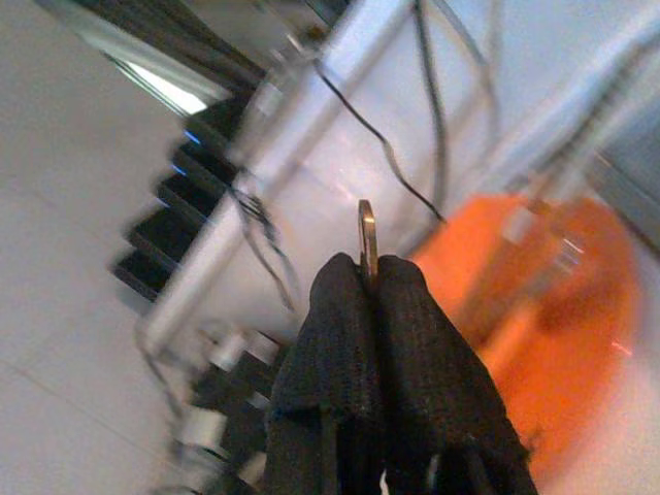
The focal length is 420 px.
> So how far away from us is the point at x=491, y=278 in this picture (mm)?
I'd say 275mm.
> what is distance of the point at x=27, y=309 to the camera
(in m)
Roughly 0.622m from the viewpoint.
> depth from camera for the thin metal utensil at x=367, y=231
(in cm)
Roughly 9.3cm.
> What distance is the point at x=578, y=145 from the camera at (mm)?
371mm from the camera.
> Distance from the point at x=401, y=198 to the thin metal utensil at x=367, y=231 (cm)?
It comes to 38.5cm.
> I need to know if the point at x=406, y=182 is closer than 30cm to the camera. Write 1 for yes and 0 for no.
0
